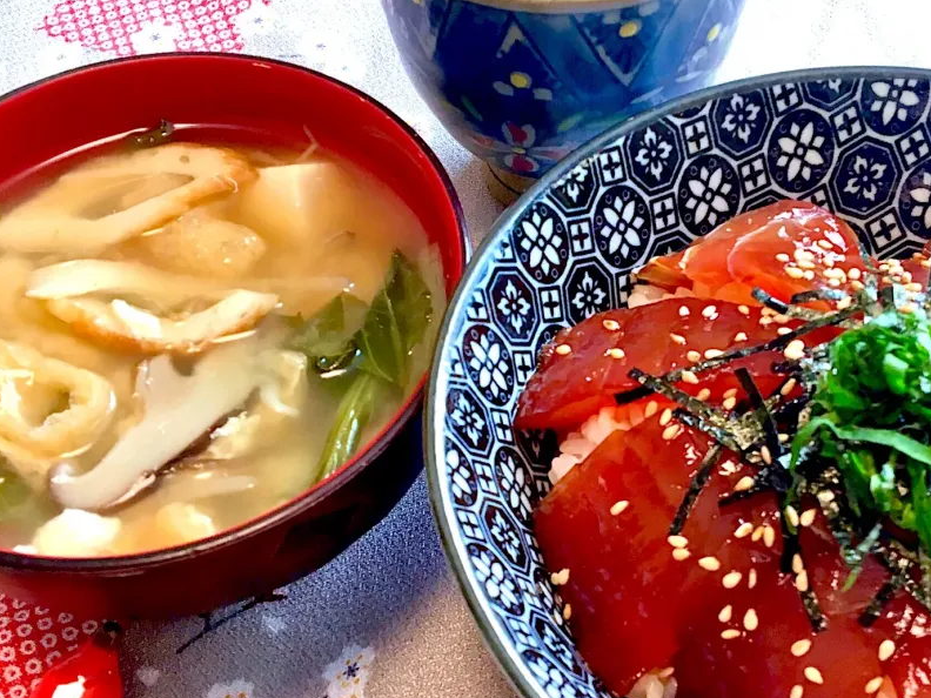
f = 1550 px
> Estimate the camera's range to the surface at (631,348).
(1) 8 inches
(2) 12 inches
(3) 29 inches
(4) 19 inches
2
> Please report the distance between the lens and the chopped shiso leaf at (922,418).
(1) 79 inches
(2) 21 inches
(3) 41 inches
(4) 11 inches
4
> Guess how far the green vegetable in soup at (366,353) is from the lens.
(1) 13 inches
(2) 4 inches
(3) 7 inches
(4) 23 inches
1
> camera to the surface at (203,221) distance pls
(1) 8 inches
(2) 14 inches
2
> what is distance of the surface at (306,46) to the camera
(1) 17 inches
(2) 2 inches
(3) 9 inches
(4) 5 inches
1
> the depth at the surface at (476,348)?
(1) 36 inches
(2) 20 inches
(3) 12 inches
3
